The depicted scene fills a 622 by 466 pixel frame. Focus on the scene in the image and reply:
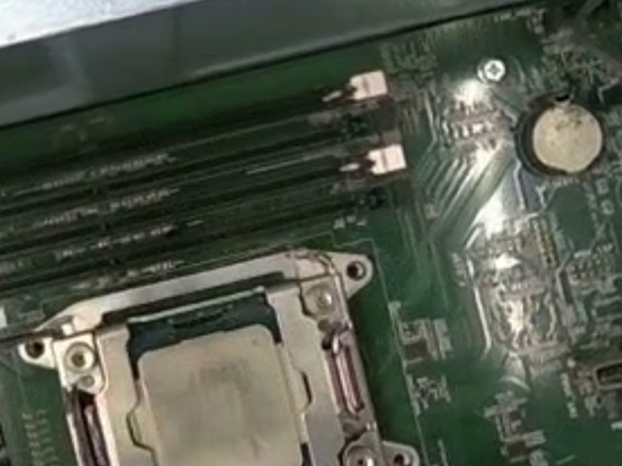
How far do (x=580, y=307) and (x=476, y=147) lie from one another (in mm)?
54

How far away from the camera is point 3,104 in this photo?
9.24 inches

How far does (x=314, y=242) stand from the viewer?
10.27 inches

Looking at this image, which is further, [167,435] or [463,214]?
[463,214]

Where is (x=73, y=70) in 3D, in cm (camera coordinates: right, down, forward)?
(-5.6, -3.8, 20.3)

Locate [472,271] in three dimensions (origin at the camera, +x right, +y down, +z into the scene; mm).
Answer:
(45, 11, 269)

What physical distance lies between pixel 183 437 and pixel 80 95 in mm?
98

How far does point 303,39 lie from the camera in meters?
0.239

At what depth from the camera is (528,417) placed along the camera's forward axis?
273 mm

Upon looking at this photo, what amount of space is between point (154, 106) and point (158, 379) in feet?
0.250

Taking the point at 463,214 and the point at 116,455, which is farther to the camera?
the point at 463,214

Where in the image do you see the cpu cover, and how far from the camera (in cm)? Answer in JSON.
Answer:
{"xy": [352, 388], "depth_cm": 25.7}

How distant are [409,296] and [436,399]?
0.100ft

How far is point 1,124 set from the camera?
24.2cm

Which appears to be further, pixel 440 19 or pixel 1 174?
pixel 440 19

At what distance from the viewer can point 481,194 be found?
0.269 metres

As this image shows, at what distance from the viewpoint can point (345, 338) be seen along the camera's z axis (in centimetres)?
25.7

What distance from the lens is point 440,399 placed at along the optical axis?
26.9 centimetres
